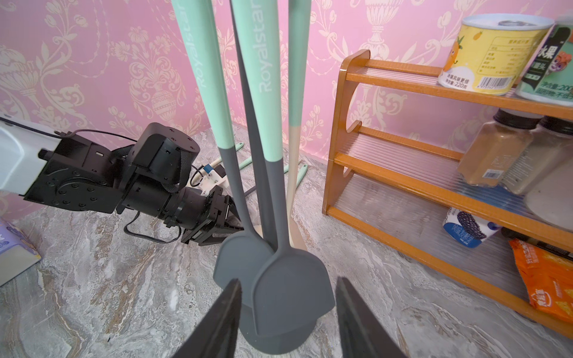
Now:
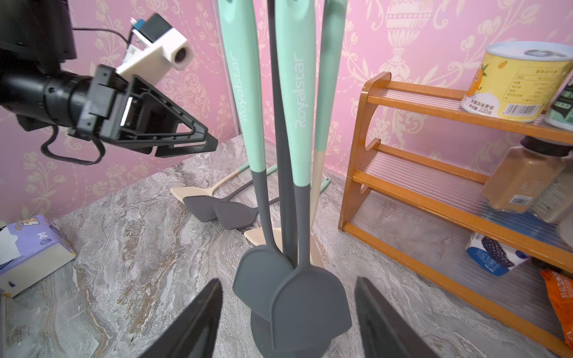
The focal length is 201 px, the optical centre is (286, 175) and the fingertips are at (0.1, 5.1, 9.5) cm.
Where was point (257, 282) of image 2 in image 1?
[238, 269]
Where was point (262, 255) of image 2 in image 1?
[242, 241]
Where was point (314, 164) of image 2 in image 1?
[289, 142]
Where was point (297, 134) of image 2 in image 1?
[263, 100]
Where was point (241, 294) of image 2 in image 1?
[221, 282]
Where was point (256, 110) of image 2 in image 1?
[215, 74]
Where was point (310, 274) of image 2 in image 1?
[291, 256]
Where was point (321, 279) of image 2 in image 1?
[303, 261]
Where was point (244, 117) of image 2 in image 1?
[202, 83]
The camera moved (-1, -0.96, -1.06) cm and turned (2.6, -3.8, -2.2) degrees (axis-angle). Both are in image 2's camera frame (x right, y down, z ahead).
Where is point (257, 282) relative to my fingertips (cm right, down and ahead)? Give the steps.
In image 1: (238, 269)
Lens distortion: small
Without the rotation = (238, 269) rotated by (-2.6, 3.8, 2.2) degrees = (247, 277)
Shift in x = 247 - 257 = -10 px
Pixels from centre = 247 - 286 = -39 px
Depth = (focal length * move right - pixels from centre * move ahead) / shift = (201 * (-1) - (-39) * (-1.06)) / (-10) = (-201 - 41.34) / (-10) = -242.34 / (-10) = 24.2 cm
Right of the camera: about -3.5 cm
Down from the camera: about 12.0 cm
Offset = (right, down, depth) - fingertips = (-3.5, 12.0, 24.2) - (0.1, 5.1, 9.5) = (-3.6, 6.9, 14.7) cm
Between the fingers? no
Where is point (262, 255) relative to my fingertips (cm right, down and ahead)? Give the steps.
In image 1: (242, 241)
Lens distortion: small
Without the rotation = (242, 241) rotated by (-2.6, 3.8, 2.2) degrees = (253, 249)
Shift in x = 253 - 262 = -9 px, too small to triangulate
Depth: about 24.2 cm
Right of the camera: about -2.9 cm
Down from the camera: about 8.9 cm
Offset = (right, down, depth) - fingertips = (-2.9, 8.9, 24.2) - (0.1, 5.1, 9.5) = (-3.0, 3.8, 14.7) cm
Between the fingers? no
